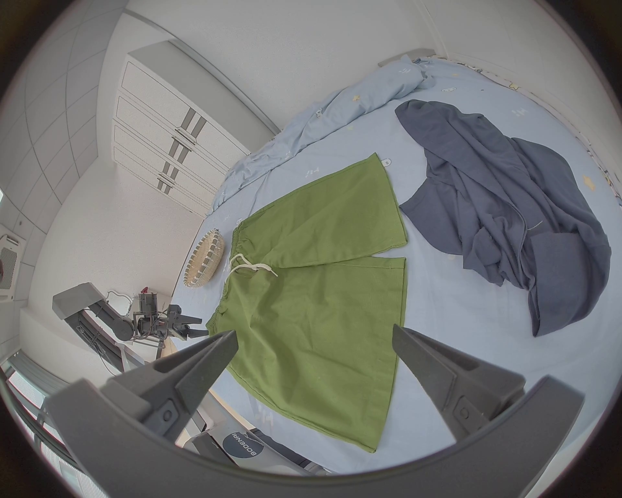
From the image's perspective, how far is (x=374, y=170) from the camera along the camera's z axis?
33.3 cm

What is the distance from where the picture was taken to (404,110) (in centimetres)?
34.0

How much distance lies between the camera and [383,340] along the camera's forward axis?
190 mm

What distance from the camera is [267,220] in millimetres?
490

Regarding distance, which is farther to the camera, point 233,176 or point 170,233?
point 170,233

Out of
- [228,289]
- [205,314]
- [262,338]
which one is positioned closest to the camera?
[262,338]

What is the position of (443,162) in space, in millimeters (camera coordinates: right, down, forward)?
(240, -156, 232)

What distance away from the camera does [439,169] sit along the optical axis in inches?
9.30

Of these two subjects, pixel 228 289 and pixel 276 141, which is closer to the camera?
pixel 228 289

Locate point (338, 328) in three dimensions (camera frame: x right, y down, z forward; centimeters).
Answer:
(4.2, 11.7, 23.3)

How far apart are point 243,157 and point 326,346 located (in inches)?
62.53

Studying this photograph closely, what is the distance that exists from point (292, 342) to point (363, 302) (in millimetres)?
137

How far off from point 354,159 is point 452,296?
384 mm

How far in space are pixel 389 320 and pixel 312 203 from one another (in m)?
0.32

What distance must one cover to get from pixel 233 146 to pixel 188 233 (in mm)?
1840

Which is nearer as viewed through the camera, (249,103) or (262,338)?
(262,338)

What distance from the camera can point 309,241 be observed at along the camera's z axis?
317 mm

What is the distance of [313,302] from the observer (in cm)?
27.9

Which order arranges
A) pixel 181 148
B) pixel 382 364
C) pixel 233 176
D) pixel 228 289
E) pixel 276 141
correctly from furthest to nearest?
pixel 181 148 > pixel 233 176 > pixel 276 141 > pixel 228 289 > pixel 382 364

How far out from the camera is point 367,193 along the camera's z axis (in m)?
0.31

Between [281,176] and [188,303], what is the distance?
29.26 inches

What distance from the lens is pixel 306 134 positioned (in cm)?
61.6

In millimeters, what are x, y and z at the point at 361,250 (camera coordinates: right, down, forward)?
(83, 2, 264)
